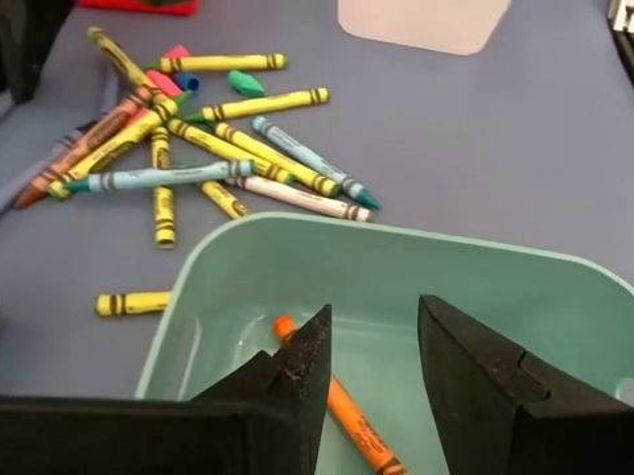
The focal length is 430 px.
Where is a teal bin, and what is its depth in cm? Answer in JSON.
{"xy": [284, 263], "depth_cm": 16.1}
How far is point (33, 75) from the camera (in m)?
0.239
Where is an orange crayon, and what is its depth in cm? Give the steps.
Position in the image: (111, 124)
Edges: (16, 207), (149, 90)
Span in the image = sqrt((149 - 16)^2 + (207 - 90)^2) = 177 px
Actual span ≈ 9.1 cm
Depth = focal length * actual span / span in the image = 430 * 9.1 / 177 = 22.1 cm
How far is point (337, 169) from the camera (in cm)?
24.2
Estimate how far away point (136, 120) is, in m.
0.233
